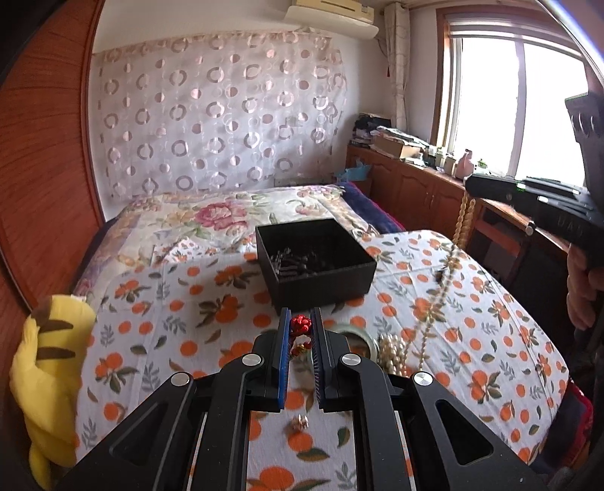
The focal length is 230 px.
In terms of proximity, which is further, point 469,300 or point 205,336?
point 469,300

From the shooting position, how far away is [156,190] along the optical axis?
5.706 feet

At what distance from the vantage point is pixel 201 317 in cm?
25.9

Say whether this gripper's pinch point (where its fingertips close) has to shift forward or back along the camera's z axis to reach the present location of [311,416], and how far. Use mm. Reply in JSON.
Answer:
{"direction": "forward", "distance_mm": 43}

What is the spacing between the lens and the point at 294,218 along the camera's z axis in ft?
3.619

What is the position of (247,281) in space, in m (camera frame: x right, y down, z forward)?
(-0.076, 0.034, 0.318)

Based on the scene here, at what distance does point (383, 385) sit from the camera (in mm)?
64

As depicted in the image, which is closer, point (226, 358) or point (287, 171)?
point (226, 358)

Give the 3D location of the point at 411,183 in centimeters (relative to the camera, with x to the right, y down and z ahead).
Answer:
(81.1, -54.5, 152.3)

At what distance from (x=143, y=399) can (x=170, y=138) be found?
2.036 meters

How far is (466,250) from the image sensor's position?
1.182 metres

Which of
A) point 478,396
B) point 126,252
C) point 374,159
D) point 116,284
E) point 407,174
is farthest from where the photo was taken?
point 374,159

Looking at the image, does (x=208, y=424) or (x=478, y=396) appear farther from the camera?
(x=478, y=396)

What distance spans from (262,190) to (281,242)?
3.574 feet

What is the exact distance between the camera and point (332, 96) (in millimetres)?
1794

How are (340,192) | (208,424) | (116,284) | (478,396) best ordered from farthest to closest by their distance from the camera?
(340,192) > (116,284) > (478,396) > (208,424)

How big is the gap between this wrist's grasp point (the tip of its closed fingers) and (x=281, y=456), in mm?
132

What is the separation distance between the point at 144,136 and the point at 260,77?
1106 mm

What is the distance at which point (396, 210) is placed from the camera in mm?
1731

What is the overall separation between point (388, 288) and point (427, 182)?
1410 millimetres

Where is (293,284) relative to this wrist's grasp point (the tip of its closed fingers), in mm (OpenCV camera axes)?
(-8, -5, 116)

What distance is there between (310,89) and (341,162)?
32.10 inches

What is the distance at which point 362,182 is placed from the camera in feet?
6.263

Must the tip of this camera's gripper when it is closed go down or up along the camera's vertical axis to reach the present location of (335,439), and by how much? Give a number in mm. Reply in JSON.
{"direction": "down", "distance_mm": 124}

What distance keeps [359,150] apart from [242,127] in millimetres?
1094

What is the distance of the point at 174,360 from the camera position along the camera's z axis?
0.205 metres

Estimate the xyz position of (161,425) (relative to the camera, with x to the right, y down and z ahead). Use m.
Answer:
(-0.040, 0.048, 0.044)
